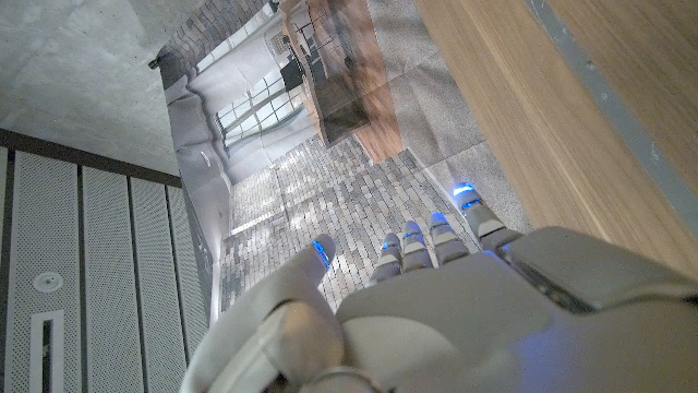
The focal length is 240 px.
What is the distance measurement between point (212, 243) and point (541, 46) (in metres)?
0.81

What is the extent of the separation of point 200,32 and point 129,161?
971 millimetres

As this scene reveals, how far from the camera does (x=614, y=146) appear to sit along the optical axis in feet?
0.63

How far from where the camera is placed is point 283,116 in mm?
675

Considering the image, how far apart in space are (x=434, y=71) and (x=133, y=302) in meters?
1.54

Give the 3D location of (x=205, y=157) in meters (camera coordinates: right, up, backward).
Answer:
(-0.455, 0.147, -0.761)

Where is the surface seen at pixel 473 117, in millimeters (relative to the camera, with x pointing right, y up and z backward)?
(238, 162, -466)

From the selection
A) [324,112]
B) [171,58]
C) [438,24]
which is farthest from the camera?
[171,58]

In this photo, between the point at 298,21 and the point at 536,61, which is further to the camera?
the point at 298,21

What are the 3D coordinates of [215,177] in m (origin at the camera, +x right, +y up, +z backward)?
(-0.413, 0.088, -0.740)

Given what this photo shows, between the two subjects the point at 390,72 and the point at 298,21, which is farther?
the point at 298,21

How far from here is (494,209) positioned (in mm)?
463

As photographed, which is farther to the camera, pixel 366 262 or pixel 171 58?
pixel 171 58

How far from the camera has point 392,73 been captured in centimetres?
57.1

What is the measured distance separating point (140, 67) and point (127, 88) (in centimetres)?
13.4

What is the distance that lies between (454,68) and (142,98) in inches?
50.79

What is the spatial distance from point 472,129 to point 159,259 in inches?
63.24

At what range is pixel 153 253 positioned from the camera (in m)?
1.32

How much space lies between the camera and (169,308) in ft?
4.23

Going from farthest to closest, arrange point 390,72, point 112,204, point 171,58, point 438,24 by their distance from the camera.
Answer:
point 112,204 > point 171,58 > point 390,72 > point 438,24

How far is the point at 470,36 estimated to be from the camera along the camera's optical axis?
1.146ft

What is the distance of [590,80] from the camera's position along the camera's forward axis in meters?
0.19

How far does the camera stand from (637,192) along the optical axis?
0.617 ft
